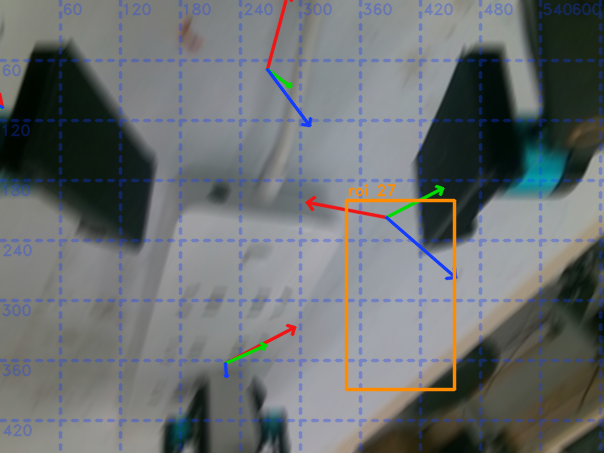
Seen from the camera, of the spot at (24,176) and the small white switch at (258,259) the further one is the small white switch at (258,259).
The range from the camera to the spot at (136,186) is 106 millimeters.
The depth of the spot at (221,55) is 169 millimeters.
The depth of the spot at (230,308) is 227 millimeters.
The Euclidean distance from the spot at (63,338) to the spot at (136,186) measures 188 millimeters.
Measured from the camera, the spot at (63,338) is 246 millimeters away.
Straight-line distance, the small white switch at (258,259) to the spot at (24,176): 138 millimeters.
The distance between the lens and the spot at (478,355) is 1043 millimeters.
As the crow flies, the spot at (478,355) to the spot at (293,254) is 1005 millimeters.
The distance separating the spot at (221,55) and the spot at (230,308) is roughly 129 millimeters.
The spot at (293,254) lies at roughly 213 millimeters from the camera.
